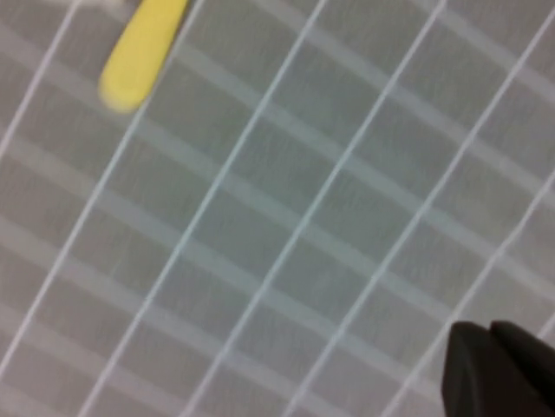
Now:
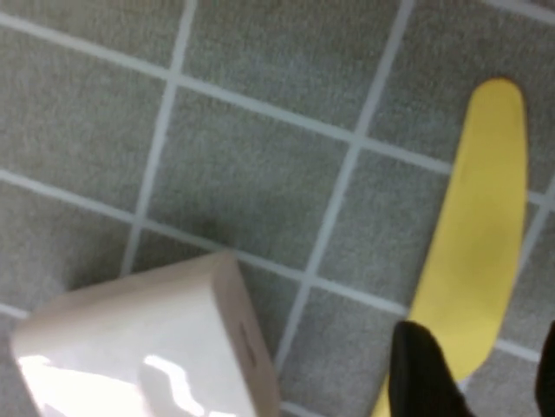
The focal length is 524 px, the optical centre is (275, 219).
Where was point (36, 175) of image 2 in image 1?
out of view
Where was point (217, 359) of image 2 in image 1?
out of view
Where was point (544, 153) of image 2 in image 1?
out of view
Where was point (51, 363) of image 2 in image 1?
out of view
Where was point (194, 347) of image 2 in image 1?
out of view
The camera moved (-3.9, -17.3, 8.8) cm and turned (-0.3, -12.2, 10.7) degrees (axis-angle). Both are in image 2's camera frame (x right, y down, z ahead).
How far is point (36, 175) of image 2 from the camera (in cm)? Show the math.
Match in image 1: out of view, so can't triangulate
Depth by eye ≈ 15.2 cm
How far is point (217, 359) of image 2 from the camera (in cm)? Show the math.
Match in image 1: out of view, so can't triangulate
Depth by eye ≈ 12.7 cm
